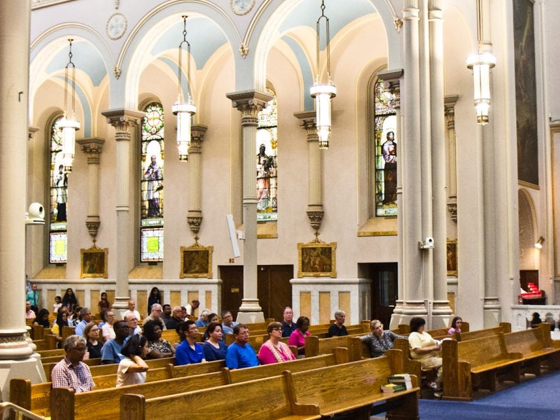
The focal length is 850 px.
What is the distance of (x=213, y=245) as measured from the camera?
75.7ft

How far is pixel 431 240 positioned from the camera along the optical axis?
1483cm

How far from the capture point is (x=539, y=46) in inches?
817

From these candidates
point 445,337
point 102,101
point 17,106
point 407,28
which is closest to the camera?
point 17,106

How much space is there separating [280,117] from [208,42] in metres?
2.74

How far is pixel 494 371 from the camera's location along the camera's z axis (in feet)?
38.7

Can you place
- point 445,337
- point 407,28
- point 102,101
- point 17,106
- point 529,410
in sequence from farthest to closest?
1. point 102,101
2. point 407,28
3. point 445,337
4. point 529,410
5. point 17,106

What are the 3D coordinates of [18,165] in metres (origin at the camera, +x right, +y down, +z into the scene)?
(-2.26, -0.39, 7.45)

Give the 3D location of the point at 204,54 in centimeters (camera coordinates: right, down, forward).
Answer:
(-197, -408, 2231)

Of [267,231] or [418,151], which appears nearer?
[418,151]

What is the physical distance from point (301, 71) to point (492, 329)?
10566 mm

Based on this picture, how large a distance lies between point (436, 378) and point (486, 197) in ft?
21.9

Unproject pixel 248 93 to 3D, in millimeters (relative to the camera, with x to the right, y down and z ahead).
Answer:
(-666, -2462, 17953)

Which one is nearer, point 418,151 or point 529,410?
point 529,410

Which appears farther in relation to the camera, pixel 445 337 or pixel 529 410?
pixel 445 337

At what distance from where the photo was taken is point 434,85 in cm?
1516

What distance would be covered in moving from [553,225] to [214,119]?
961cm

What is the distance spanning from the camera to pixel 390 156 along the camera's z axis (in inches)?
825

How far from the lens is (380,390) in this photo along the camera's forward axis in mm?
9339

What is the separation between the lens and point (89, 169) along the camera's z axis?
2587cm

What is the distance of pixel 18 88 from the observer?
7484mm

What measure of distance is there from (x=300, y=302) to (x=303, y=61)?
624cm

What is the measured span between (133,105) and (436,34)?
8110 mm
